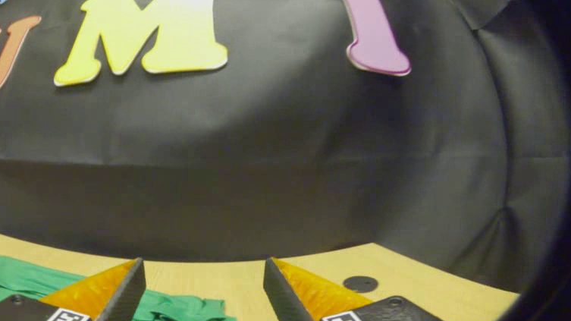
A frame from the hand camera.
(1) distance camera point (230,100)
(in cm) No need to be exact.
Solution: 35
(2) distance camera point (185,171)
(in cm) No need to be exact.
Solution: 33
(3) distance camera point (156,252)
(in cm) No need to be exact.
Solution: 33
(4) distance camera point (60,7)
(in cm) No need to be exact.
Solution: 27
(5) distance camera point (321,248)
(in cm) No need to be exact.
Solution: 43
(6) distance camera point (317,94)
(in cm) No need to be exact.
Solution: 39
